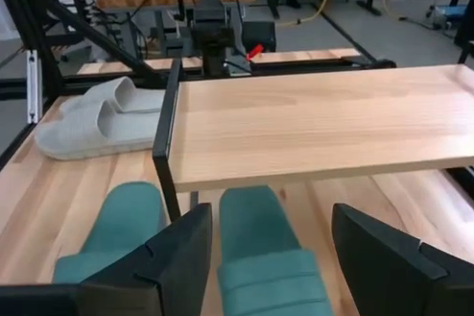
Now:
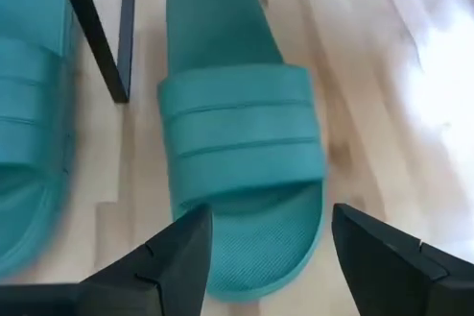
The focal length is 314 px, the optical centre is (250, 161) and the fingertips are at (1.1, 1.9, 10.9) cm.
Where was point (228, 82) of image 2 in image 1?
[261, 265]
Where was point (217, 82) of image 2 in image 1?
[253, 265]
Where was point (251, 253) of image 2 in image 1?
out of view
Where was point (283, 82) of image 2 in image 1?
[297, 261]
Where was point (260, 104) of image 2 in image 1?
[283, 278]
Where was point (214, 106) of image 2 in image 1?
[252, 281]
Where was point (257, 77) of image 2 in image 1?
[280, 260]
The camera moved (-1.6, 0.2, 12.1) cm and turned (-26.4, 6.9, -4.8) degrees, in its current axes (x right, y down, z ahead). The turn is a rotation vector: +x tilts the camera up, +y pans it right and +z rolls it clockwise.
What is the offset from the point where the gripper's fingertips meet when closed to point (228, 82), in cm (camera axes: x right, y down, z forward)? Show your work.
In image 1: (261, 265)
Lens distortion: small
With the camera's turn undone = (261, 265) rotated by (26.4, -6.9, 4.8) degrees = (220, 115)
Disparity in y = 115 - 82 = 33 px
Pixels from centre = 115 - 161 = -46 px
Depth = (focal length * move down - pixels from centre * move ahead) / disparity = (314 * 0.2 - (-46) * 12.1) / 33 = (62.8 - (-556.6)) / 33 = 619.4 / 33 = 18.8 cm
Right of the camera = (x - centre x) * depth / focal length = (228 - 250) * 18.8 / 314 = -1.3 cm
Down from the camera = (y - centre y) * depth / focal length = (82 - 161) * 18.8 / 314 = -4.7 cm
Offset = (right, down, depth) - fingertips = (-1.3, -4.7, 18.8) - (1.1, 1.9, 10.9) = (-2.4, -6.6, 7.9) cm
Would the fingertips close on that exact spot? no
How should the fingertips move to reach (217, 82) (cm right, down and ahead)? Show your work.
In image 1: (253, 265)
Lens distortion: small
With the camera's turn undone = (253, 265) rotated by (26.4, -6.9, 4.8) degrees = (213, 115)
Disparity in y = 115 - 82 = 33 px
Pixels from centre = 115 - 161 = -46 px
Depth = (focal length * move down - pixels from centre * move ahead) / disparity = (314 * 0.2 - (-46) * 12.1) / 33 = (62.8 - (-556.6)) / 33 = 619.4 / 33 = 18.8 cm
Right of the camera = (x - centre x) * depth / focal length = (217 - 250) * 18.8 / 314 = -2.0 cm
Down from the camera = (y - centre y) * depth / focal length = (82 - 161) * 18.8 / 314 = -4.7 cm
Offset = (right, down, depth) - fingertips = (-2.0, -4.7, 18.8) - (1.1, 1.9, 10.9) = (-3.1, -6.6, 7.9) cm
Would the fingertips close on that exact spot? no
